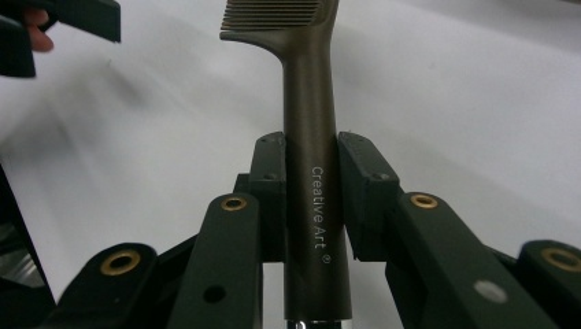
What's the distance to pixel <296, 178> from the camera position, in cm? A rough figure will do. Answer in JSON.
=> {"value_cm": 9}
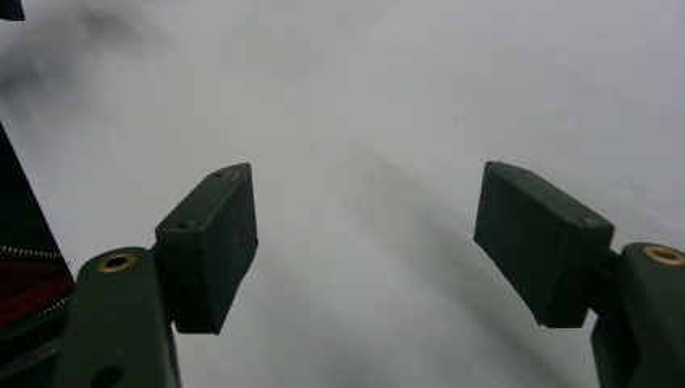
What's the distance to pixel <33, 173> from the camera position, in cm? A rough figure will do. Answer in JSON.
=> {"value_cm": 25}
